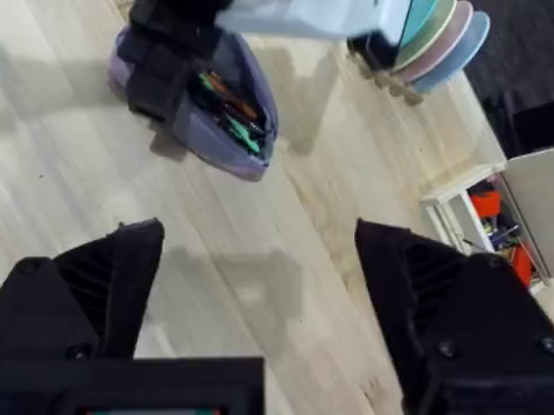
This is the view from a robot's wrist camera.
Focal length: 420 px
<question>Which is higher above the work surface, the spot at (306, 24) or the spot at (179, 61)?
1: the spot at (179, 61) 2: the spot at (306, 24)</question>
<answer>2</answer>
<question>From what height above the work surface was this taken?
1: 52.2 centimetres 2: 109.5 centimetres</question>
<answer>1</answer>
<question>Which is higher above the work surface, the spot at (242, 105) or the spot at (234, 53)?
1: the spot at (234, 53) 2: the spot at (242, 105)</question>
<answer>1</answer>
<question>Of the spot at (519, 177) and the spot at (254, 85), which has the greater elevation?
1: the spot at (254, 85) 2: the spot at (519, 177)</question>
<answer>1</answer>
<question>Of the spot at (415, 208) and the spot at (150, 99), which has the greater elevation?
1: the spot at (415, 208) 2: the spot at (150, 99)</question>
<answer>2</answer>
